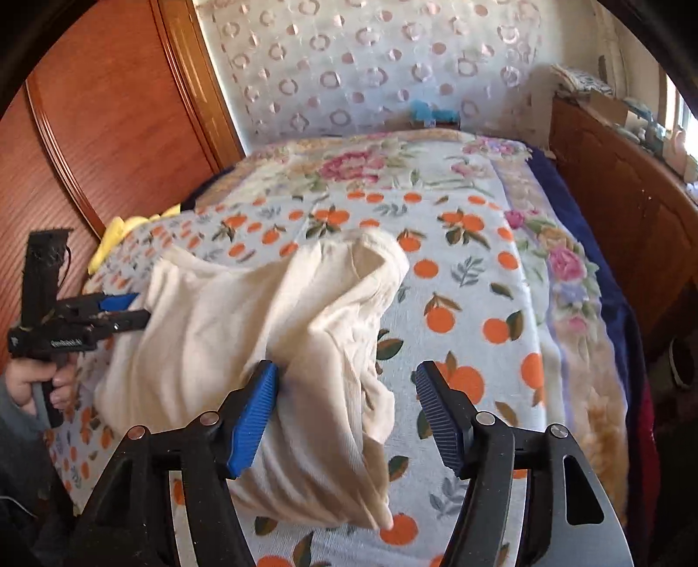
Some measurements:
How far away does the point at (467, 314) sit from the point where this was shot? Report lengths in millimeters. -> Approximately 191 millimeters.
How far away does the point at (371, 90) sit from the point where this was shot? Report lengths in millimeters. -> Approximately 1435 millimeters.
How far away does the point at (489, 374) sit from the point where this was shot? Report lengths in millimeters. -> Approximately 157 millimeters.
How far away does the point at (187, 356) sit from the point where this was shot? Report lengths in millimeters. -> Approximately 143 millimeters.
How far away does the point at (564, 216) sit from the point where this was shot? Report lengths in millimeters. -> Approximately 598 millimeters.
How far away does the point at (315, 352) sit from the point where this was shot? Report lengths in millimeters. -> Approximately 120 millimeters.
